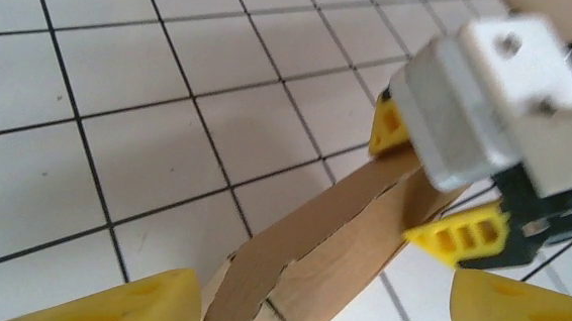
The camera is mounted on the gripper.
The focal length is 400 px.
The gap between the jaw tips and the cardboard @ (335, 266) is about 3.9in.
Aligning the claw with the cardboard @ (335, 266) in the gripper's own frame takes 0.2in right and 2.6in down.
